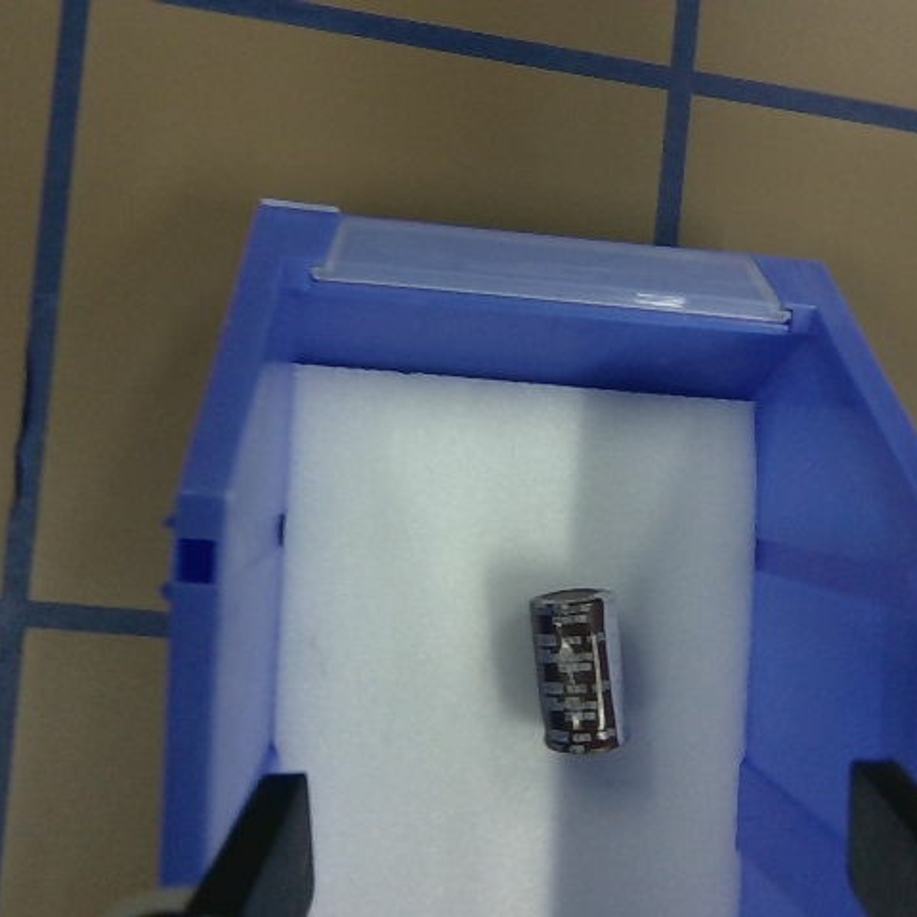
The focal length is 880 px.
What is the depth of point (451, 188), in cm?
35.1
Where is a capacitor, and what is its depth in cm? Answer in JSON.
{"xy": [575, 644], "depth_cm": 30.5}
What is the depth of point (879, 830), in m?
0.132
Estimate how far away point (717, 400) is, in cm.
33.8
